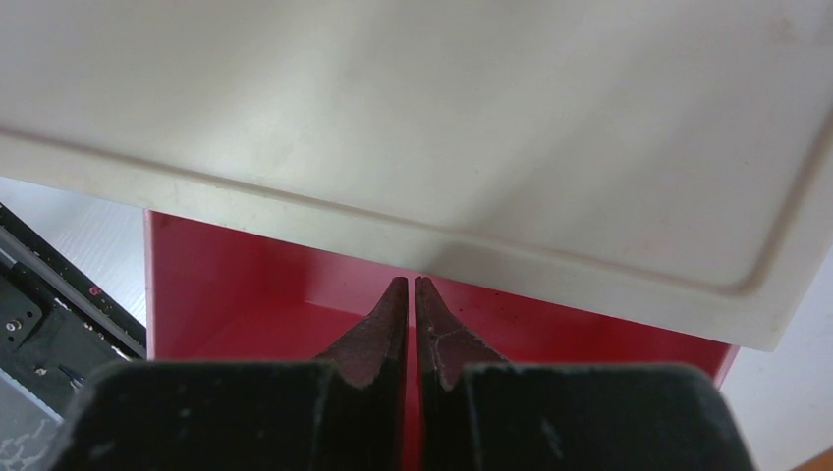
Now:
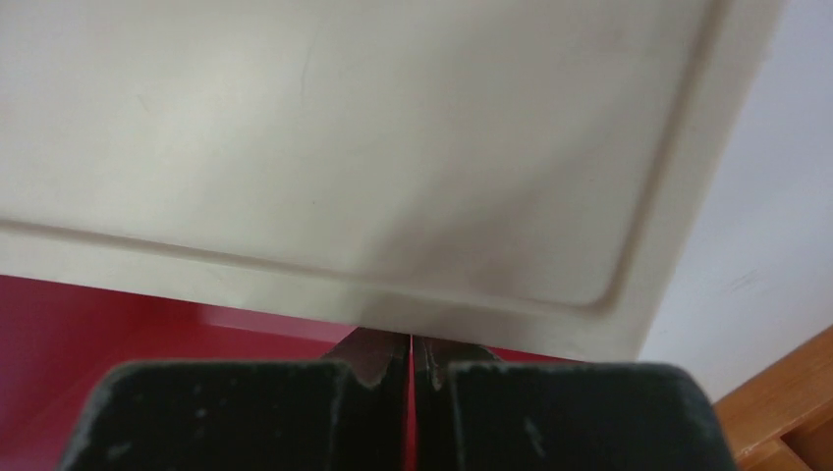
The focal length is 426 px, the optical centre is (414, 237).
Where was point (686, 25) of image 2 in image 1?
out of view
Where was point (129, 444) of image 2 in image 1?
on the gripper
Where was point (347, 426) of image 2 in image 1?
on the gripper
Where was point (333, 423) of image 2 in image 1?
on the gripper
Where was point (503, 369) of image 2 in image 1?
on the gripper
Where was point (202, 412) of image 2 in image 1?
on the gripper
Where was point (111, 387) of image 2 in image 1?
on the gripper
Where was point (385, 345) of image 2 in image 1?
on the gripper
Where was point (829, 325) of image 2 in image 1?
out of view
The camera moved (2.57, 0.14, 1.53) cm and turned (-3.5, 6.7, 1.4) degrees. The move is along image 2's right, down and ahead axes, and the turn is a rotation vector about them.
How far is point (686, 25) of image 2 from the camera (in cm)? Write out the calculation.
Same point in image 1: out of view, so can't triangulate
Depth ≈ 7.0 cm
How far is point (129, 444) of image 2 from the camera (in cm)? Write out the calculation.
Same point in image 1: it moves with the camera, so can't triangulate
Depth ≈ 3.0 cm
